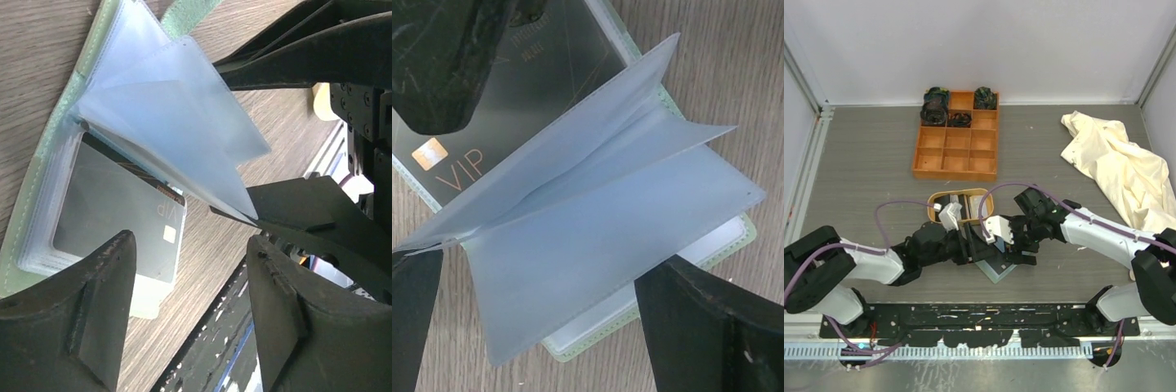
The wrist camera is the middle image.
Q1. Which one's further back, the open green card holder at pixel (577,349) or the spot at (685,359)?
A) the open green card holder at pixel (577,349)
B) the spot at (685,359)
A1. A

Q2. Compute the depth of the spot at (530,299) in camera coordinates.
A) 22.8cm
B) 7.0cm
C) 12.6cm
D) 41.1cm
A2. C

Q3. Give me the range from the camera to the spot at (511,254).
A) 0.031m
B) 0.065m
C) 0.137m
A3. C

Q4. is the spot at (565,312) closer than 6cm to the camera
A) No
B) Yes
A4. A

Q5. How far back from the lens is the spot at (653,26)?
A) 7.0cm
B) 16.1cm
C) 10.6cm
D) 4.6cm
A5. B

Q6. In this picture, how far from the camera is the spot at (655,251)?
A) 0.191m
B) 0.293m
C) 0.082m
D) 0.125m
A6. D

